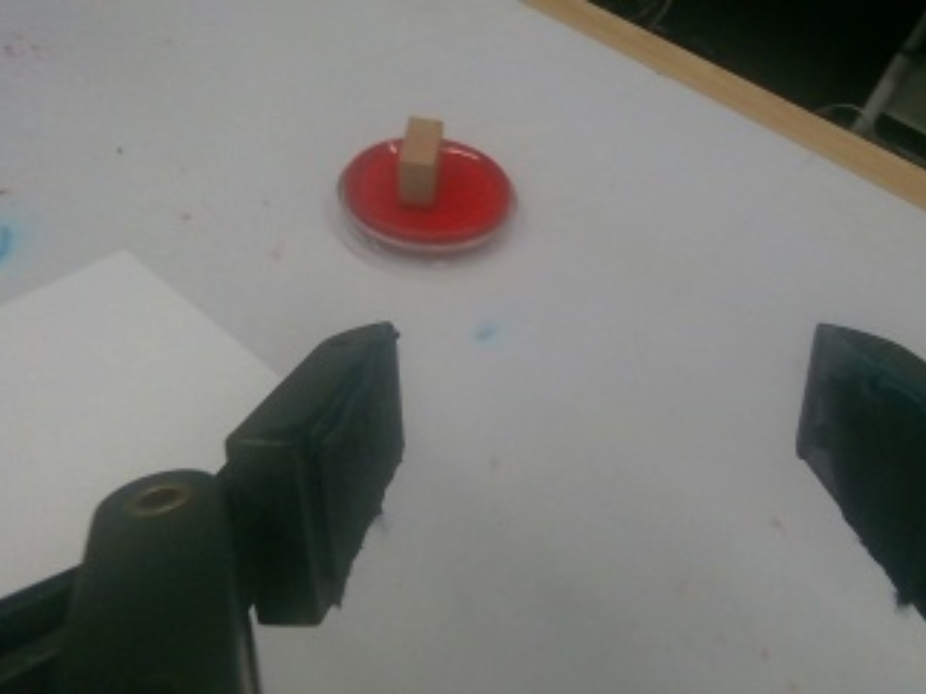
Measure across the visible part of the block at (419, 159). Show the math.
True size ≈ 3.8 cm
Edges: (413, 203), (425, 120)
Size in pixels = √((425 − 413)² + (203 − 120)²) = 84 px
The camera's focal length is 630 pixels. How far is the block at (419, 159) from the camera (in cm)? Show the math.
Depth = focal length × true size ÷ size in pixels = 630 × 3.8 ÷ 84 = 28.5 cm
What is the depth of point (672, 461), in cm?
23.1
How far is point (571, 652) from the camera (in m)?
0.18
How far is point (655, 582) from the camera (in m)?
0.20
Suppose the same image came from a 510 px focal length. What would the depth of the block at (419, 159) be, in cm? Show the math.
Depth = focal length × true size ÷ size in pixels = 510 × 3.8 ÷ 84 = 23.1 cm
